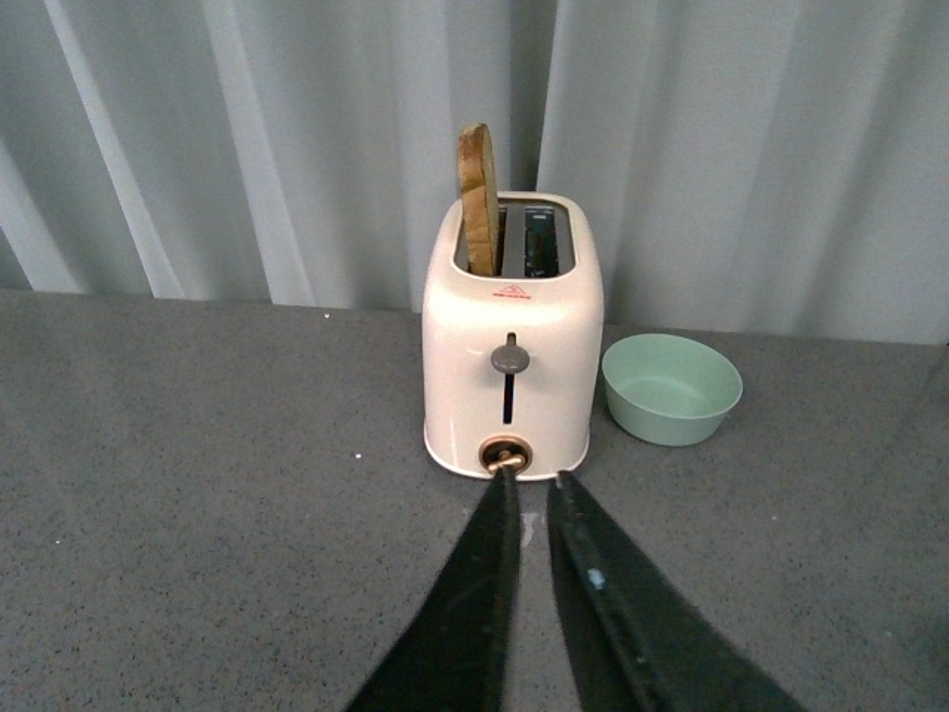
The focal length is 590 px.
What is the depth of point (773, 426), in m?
0.538
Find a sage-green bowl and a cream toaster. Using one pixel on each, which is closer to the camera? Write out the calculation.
Sage-green bowl: at (673, 389), depth ≈ 57.7 cm
Cream toaster: at (512, 337), depth ≈ 38.2 cm
Compare the depths: 38.2 < 57.7
Closer to the camera: cream toaster
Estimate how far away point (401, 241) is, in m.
0.653
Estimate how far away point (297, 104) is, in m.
0.558
